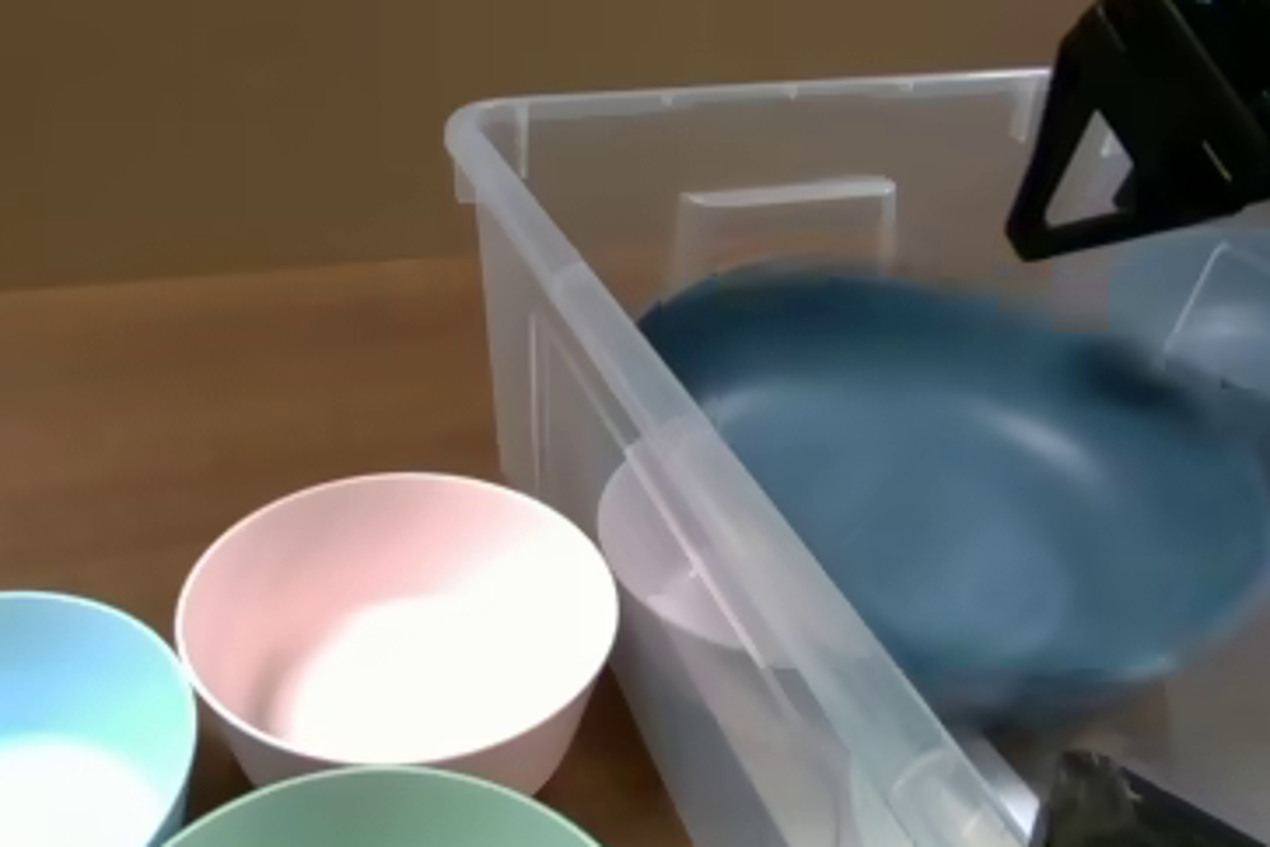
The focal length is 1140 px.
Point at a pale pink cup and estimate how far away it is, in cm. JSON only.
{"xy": [397, 624], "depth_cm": 35.7}
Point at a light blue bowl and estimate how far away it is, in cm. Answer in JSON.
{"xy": [22, 680], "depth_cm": 31.3}
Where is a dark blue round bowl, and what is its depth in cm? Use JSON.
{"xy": [1019, 491], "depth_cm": 37.5}
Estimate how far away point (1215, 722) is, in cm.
33.1
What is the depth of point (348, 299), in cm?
57.9
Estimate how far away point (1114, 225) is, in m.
0.332
